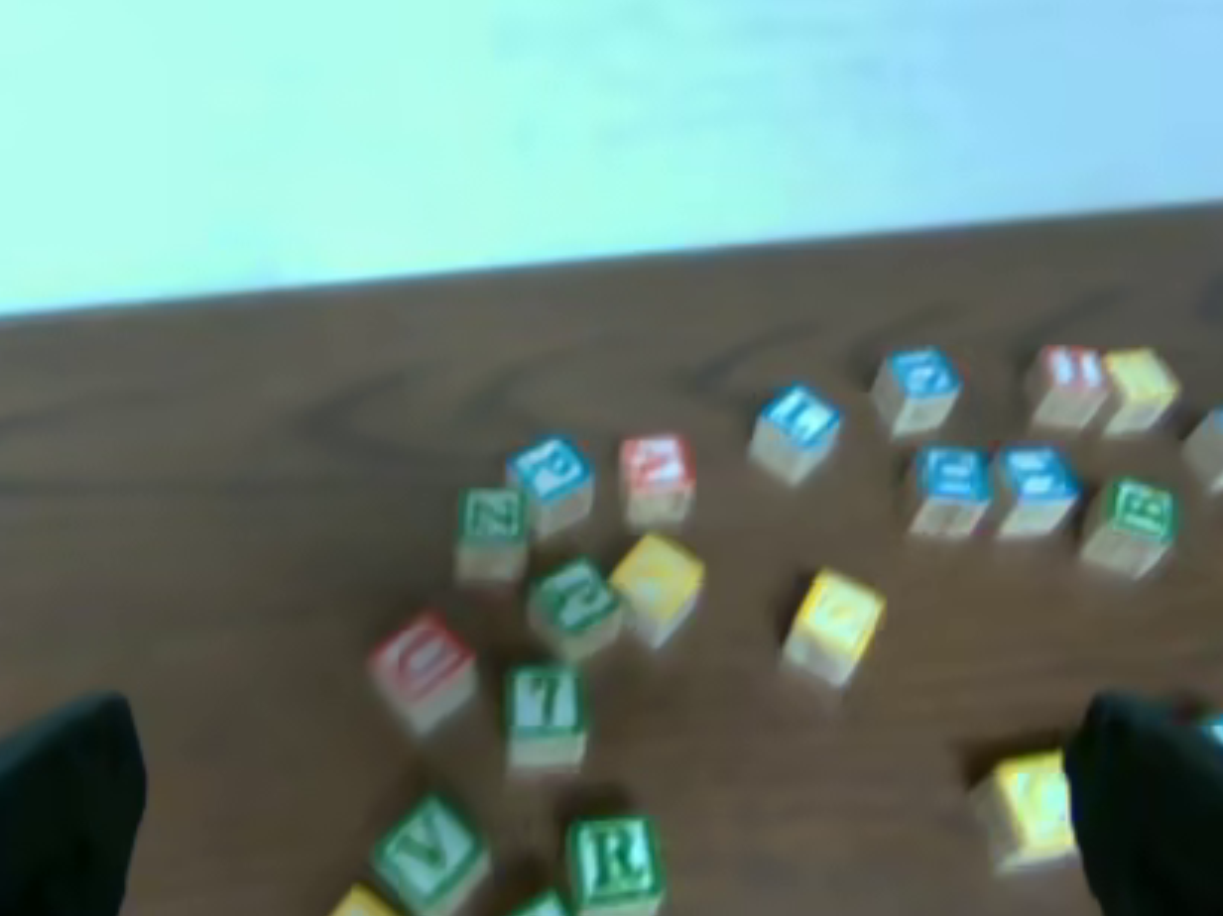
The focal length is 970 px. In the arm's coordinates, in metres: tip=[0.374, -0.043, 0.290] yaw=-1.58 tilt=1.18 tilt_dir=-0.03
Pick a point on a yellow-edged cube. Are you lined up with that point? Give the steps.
Yellow-edged cube: pixel (1022, 801)
Going straight down, the gripper lands: below the picture
Gap right in the picture ≈ 0.176 m
Gap up in the picture ≈ 0.090 m
Picture right, in the arm's axes = (cos(yaw), sin(yaw)) = (cos(-1.58), sin(-1.58)) = (-0.009, -1.000)
Picture up, in the arm's axes = (-sin(yaw), cos(yaw)) = (1.000, -0.009)
Move = gap right · picture right + gap up · picture up = 0.176 · (-0.009, -1.000) + 0.090 · (1.000, -0.009) = (0.088, -0.177) m
Target = tip + move = (0.374, -0.043) + (0.088, -0.177) = (0.462, -0.220) m
Distance to move = √(0.088² + (-0.177)²) = 0.198 m
Lined up (within 0.02 m)? 0.198 ≥ 0.02, so no
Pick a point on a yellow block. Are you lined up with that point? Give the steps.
Yellow block: pixel (843, 608)
Going straight down, the gripper lands: below the picture
Gap right in the picture ≈ 0.120 m
Gap up in the picture ≈ 0.168 m
Picture right, in the arm's axes = (cos(yaw), sin(yaw)) = (cos(-1.58), sin(-1.58)) = (-0.009, -1.000)
Picture up, in the arm's axes = (-sin(yaw), cos(yaw)) = (1.000, -0.009)
Move = gap right · picture right + gap up · picture up = 0.120 · (-0.009, -1.000) + 0.168 · (1.000, -0.009) = (0.167, -0.122) m
Target = tip + move = (0.374, -0.043) + (0.167, -0.122) = (0.541, -0.165) m
Distance to move = √(0.167² + (-0.122)²) = 0.207 m
Lined up (within 0.02 m)? 0.207 ≥ 0.02, so no
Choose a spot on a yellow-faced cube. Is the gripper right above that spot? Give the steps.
Yellow-faced cube: pixel (659, 572)
Going straight down, the gripper lands: below the picture
Gap right in the picture ≈ 0.043 m
Gap up in the picture ≈ 0.181 m
Picture right, in the arm's axes = (cos(yaw), sin(yaw)) = (cos(-1.58), sin(-1.58)) = (-0.009, -1.000)
Picture up, in the arm's axes = (-sin(yaw), cos(yaw)) = (1.000, -0.009)
Move = gap right · picture right + gap up · picture up = 0.043 · (-0.009, -1.000) + 0.181 · (1.000, -0.009) = (0.181, -0.045) m
Target = tip + move = (0.374, -0.043) + (0.181, -0.045) = (0.555, -0.088) m
Distance to move = √(0.181² + (-0.045)²) = 0.187 m
Lined up (within 0.02 m)? 0.187 ≥ 0.02, so no
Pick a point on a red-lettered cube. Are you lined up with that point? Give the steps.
Red-lettered cube: pixel (421, 661)
Going straight down, the gripper lands: below the picture
Gap right in the picture ≈ -0.052 m
Gap up in the picture ≈ 0.138 m
Picture right, in the arm's axes = (cos(yaw), sin(yaw)) = (cos(-1.58), sin(-1.58)) = (-0.009, -1.000)
Picture up, in the arm's axes = (-sin(yaw), cos(yaw)) = (1.000, -0.009)
Move = gap right · picture right + gap up · picture up = -0.052 · (-0.009, -1.000) + 0.138 · (1.000, -0.009) = (0.138, 0.051) m
Target = tip + move = (0.374, -0.043) + (0.138, 0.051) = (0.512, 0.008) m
Distance to move = √(0.138² + 0.051²) = 0.147 m
Lined up (within 0.02 m)? 0.147 ≥ 0.02, so no
